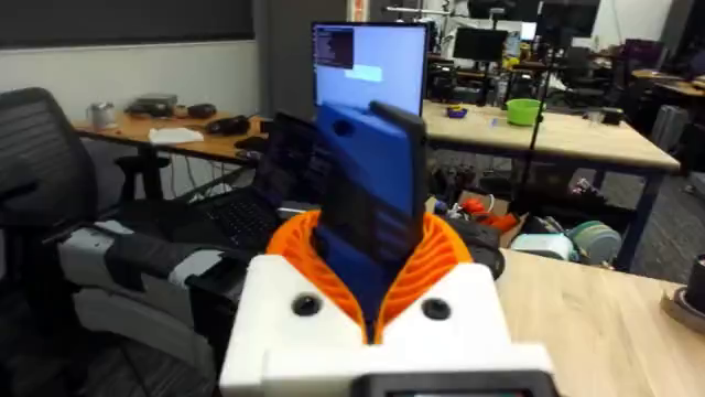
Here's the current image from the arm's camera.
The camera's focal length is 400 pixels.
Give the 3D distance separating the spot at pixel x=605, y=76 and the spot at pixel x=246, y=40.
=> 4.97 meters
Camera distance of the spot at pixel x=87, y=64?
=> 1.96 meters
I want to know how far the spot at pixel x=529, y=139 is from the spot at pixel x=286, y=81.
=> 1.99 meters
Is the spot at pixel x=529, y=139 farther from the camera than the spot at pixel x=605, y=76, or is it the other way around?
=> the spot at pixel x=605, y=76
